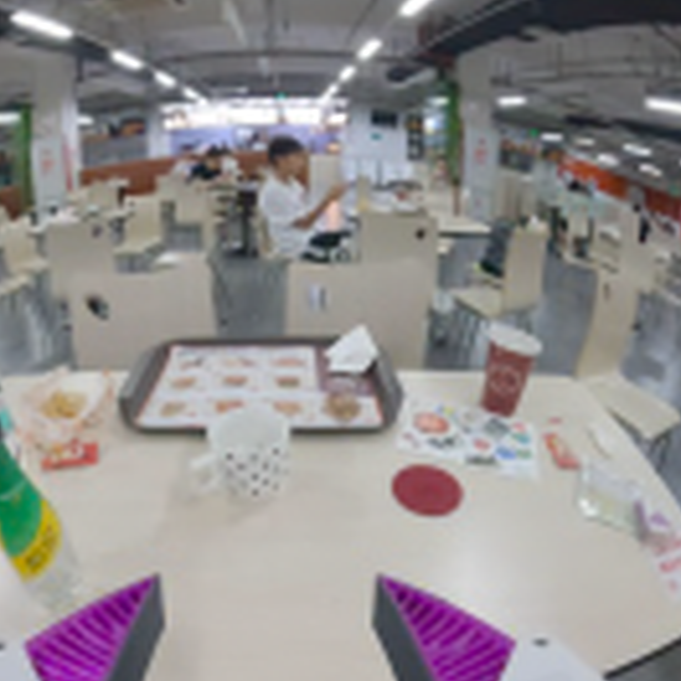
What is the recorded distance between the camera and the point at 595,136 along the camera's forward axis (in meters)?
6.321

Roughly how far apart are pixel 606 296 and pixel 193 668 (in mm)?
1741

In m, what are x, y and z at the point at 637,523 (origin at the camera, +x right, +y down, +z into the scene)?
(0.418, 0.219, 0.472)

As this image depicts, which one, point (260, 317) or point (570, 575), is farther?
point (260, 317)

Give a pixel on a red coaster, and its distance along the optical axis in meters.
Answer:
(430,492), 0.522 meters

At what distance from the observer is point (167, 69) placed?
19.151 feet

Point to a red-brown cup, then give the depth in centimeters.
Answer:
[503,368], 66.5 centimeters

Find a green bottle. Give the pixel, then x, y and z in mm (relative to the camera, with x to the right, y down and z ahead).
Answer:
[18,503], at (-251, 120, 270)

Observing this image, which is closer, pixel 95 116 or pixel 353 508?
pixel 353 508

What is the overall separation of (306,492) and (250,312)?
9.027ft

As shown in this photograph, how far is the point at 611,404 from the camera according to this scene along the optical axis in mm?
1427

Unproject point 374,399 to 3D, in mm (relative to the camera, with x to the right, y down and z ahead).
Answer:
(54, 91, 704)

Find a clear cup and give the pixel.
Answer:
(245,472)

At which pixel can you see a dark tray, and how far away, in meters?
[250, 389], 0.695 meters

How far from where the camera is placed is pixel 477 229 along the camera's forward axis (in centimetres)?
234.2

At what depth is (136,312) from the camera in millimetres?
942

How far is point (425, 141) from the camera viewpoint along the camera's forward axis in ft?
23.790

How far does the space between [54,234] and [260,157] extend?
4333mm

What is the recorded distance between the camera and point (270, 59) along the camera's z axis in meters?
6.330

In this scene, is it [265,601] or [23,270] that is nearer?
[265,601]

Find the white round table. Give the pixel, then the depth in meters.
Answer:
[260, 616], 0.347 meters

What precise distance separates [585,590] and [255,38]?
7315 millimetres

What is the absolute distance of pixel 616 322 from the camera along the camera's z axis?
1.549 metres
